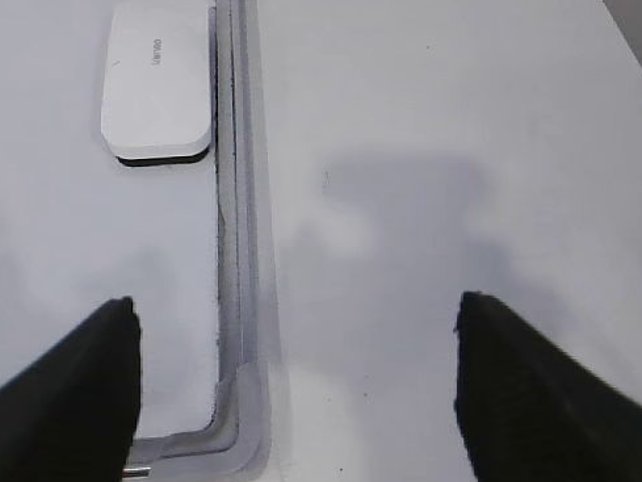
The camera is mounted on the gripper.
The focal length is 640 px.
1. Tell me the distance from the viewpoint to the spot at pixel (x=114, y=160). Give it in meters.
0.347
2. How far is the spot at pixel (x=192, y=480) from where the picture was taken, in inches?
10.0
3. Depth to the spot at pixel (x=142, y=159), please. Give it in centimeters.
34.9
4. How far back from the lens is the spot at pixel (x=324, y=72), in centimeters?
39.4
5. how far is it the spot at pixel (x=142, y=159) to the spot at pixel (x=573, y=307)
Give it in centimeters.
23.4
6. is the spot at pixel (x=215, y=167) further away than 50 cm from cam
no
